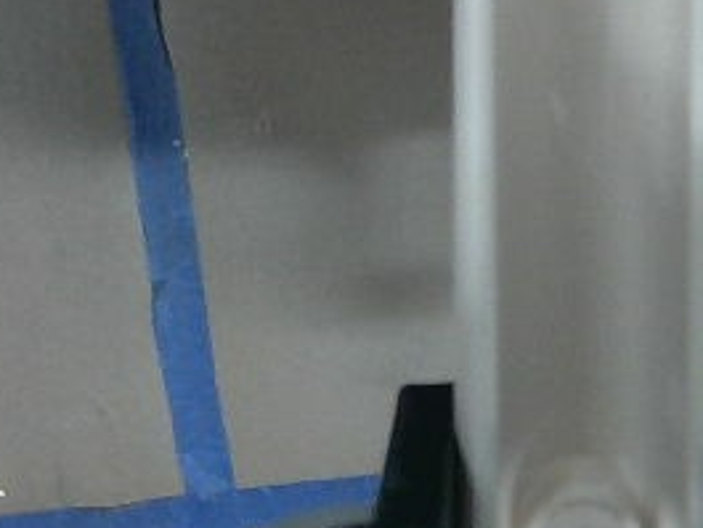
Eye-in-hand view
(1) How far off is point (436, 1) from whoever took this picture? Tell me briefly.
Solution: Approximately 22.3 cm.
(2) I want to know how far point (295, 38) is from the camera. Tell me briefly.
Solution: It's roughly 22.6 cm from the lens.
(3) Okay, point (22, 431) versus point (699, 510): which one's closer to the camera? Tell me briefly.
Solution: Point (699, 510) is nearer the lens.
(4) dist point (22, 431) to point (216, 325)? Tell me briefly.
Solution: About 4.3 cm.
(5) How far into the scene is point (242, 173), counting from the camera? Tell me briefly.
Solution: It's 23.2 cm away.
(6) What's the depth of point (216, 325) in this frame? Tell me briefly.
Solution: 24.0 cm from the camera.
(7) Please tell me the depth of point (168, 285) as seen from the camera. Tell me briefly.
Solution: About 23.8 cm.
(8) How far is point (242, 173) located from point (295, 38)? Tell me briefly.
Solution: I'd say 2.7 cm.
